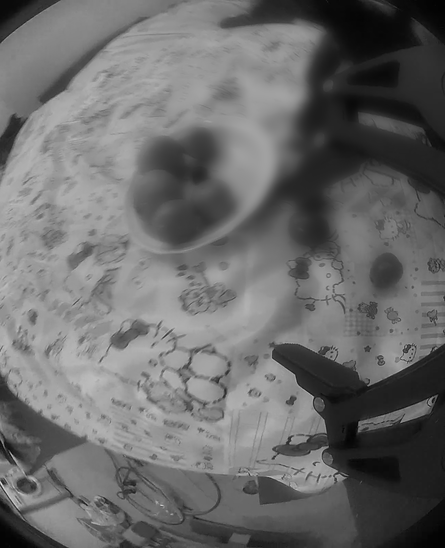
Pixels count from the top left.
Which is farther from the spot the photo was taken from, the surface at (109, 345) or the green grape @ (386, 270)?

The surface at (109, 345), by depth.

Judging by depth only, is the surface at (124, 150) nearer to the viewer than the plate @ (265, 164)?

No

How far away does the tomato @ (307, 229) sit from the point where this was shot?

Somewhere near 16.6 cm.

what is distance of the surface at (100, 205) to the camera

It's 26.4 cm away.

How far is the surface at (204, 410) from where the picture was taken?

Maybe 15.8 cm.

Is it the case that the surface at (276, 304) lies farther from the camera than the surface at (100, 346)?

No

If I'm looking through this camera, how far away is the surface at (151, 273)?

Somewhere near 21.5 cm.

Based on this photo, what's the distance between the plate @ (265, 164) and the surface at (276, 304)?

Around 13.6 cm.

